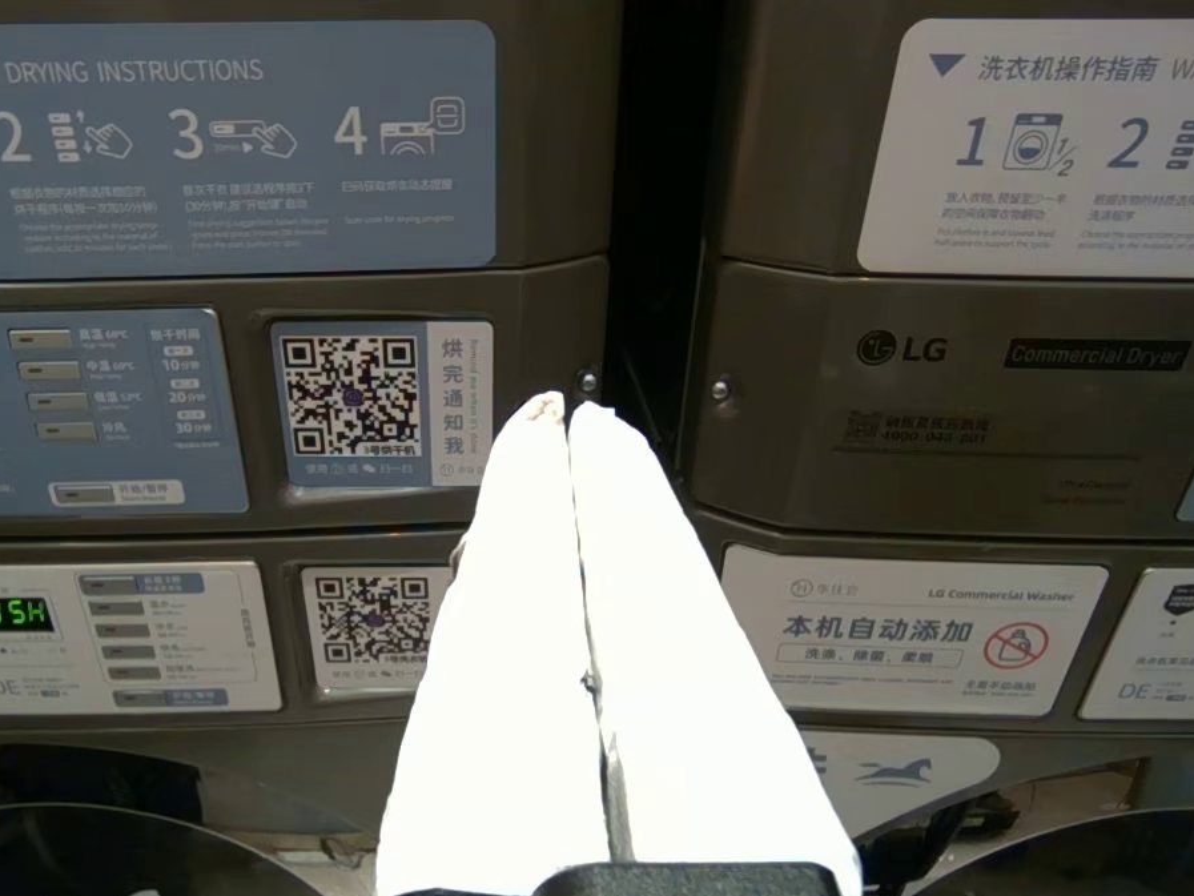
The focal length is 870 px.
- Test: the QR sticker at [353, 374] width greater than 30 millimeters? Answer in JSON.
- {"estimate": true}
